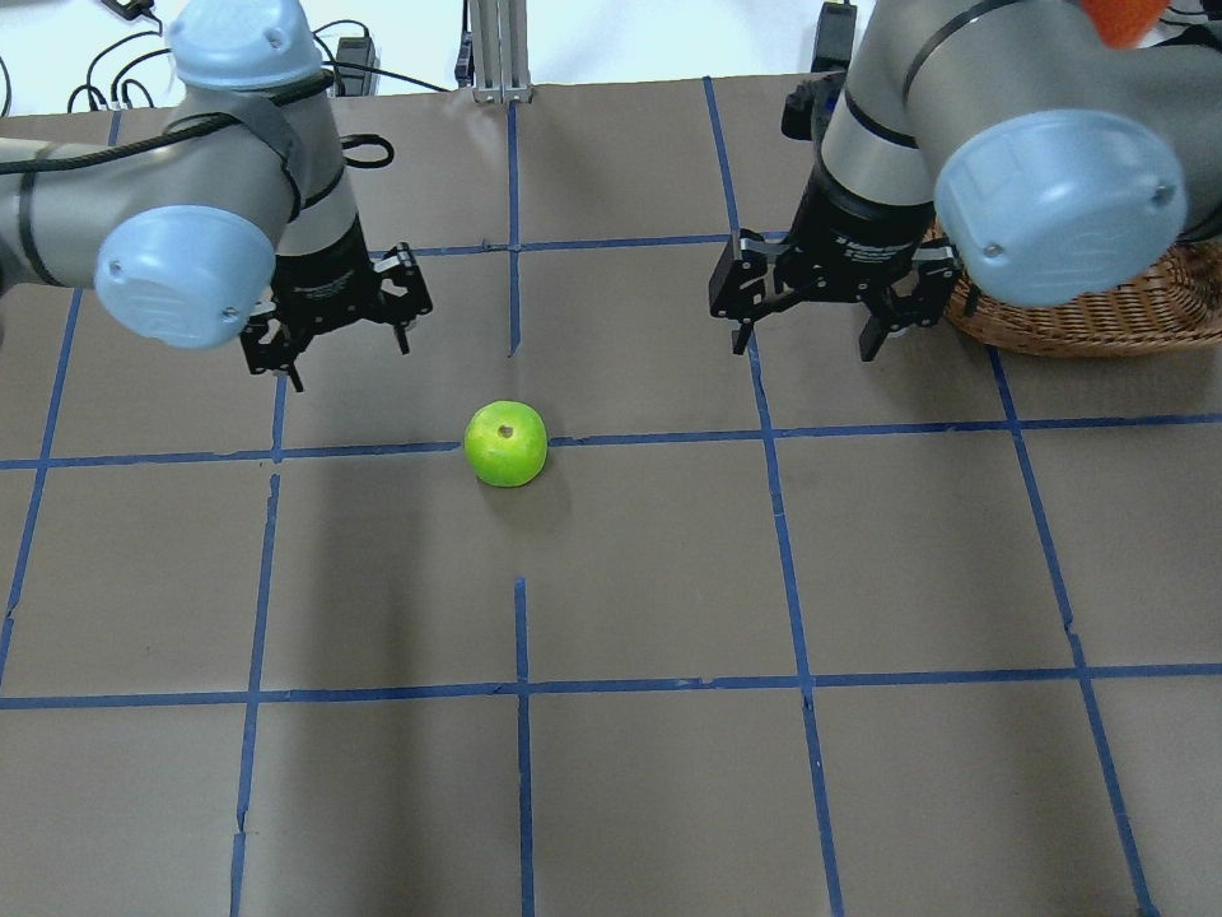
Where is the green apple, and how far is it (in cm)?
(505, 443), 81.8 cm
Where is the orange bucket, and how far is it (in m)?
(1119, 24), 1.014 m
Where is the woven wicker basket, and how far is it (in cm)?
(1211, 285), 89.8 cm
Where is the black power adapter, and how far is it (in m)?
(834, 38), 1.155 m
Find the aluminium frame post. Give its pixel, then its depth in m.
(500, 69), 1.026 m
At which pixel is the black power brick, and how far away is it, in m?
(362, 80), 1.176 m
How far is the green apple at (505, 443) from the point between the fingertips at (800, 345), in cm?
28.0
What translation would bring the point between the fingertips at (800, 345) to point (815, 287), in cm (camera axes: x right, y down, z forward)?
-1.9, -2.6, -8.5
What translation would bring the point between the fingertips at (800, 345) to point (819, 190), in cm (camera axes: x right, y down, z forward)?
-3.7, -7.1, -14.1
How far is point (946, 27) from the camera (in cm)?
37.4
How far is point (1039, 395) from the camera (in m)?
0.87
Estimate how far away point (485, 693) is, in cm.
78.4
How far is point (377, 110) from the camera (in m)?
1.08
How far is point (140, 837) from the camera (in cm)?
75.0
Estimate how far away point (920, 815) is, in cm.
72.5
